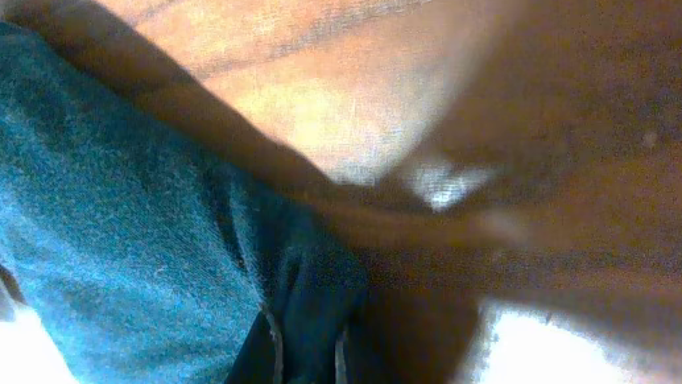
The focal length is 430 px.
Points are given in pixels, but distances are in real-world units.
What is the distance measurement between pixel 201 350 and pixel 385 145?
0.070m

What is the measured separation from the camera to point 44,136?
4.22 inches

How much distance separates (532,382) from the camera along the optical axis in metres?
0.089

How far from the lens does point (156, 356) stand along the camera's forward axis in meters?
0.113

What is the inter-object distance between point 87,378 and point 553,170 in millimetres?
138

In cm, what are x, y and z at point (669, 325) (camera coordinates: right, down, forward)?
(5.2, 2.1, 7.2)

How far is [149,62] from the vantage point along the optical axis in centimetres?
10.5

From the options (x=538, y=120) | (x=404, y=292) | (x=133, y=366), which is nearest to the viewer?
(x=538, y=120)

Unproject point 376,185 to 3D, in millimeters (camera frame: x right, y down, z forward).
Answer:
(7, -1, 87)

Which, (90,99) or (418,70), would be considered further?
(90,99)

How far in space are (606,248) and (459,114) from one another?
3.2 cm

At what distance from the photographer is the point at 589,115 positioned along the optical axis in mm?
64

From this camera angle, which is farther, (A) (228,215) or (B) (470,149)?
(A) (228,215)

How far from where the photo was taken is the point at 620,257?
7.0cm

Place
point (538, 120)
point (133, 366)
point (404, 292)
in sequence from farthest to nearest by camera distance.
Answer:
point (133, 366)
point (404, 292)
point (538, 120)

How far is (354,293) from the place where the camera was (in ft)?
0.297

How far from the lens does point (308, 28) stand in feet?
0.261

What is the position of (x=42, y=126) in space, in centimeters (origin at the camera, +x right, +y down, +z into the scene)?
(-7.9, -1.8, 10.8)

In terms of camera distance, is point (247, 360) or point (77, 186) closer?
point (247, 360)

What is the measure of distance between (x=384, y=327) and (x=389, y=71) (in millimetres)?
60

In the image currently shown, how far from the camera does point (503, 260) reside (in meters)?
0.081

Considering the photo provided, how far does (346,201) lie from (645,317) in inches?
2.19
